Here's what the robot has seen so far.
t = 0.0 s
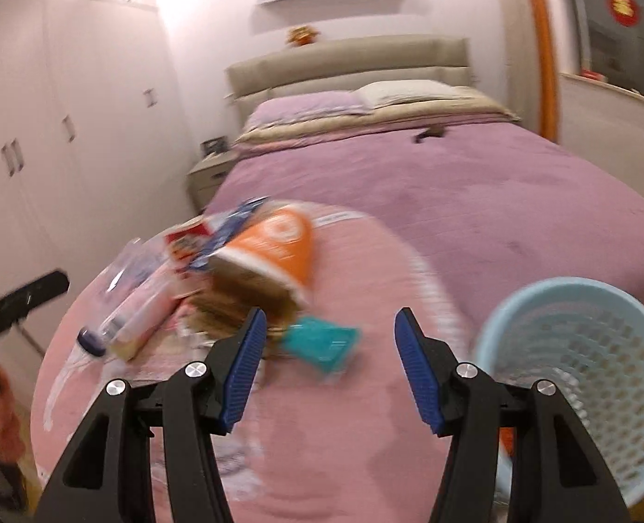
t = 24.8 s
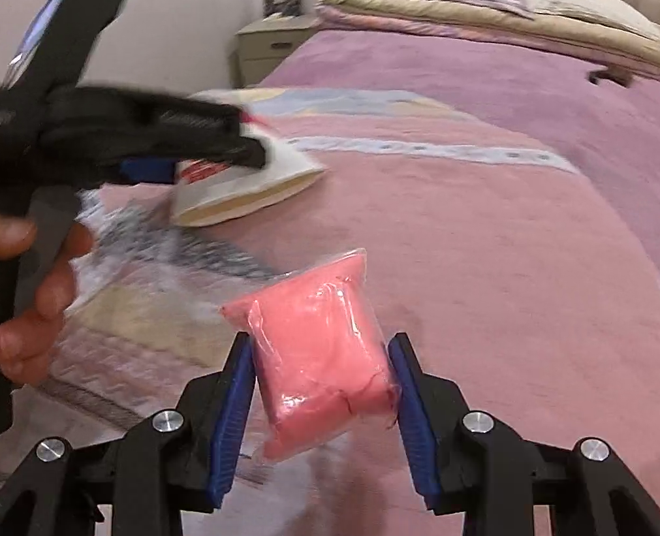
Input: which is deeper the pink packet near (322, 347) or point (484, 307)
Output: point (484, 307)
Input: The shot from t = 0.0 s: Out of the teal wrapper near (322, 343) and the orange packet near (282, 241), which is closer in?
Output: the teal wrapper
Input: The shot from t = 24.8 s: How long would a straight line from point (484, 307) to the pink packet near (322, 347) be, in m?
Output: about 0.101 meters
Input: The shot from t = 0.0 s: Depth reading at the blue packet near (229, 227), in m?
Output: about 0.307 meters
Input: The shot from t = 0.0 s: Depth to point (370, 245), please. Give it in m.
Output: about 0.322 meters
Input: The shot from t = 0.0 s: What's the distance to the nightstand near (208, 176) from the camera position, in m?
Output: about 1.965 meters
